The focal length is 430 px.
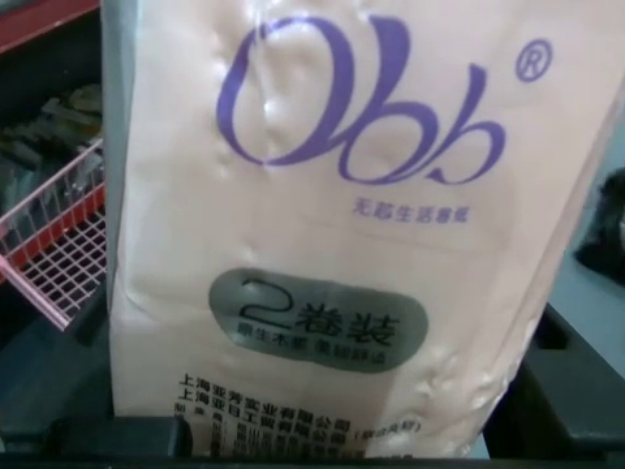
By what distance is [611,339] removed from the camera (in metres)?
1.459

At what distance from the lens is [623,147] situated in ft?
6.929

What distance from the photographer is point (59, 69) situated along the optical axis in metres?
0.956

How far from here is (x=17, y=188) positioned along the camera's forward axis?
2.682 feet

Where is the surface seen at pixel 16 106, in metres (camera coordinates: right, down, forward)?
(-0.680, -0.295, 0.908)

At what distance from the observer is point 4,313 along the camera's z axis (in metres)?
1.006

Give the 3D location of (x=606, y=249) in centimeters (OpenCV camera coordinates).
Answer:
(99.1, 5.1, 154.9)

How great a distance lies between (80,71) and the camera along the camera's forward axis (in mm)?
1010

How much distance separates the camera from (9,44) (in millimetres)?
558

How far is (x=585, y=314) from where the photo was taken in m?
1.491

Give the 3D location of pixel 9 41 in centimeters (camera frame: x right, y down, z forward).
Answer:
(-43.4, -27.8, 56.5)

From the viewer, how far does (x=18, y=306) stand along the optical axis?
104.5 cm
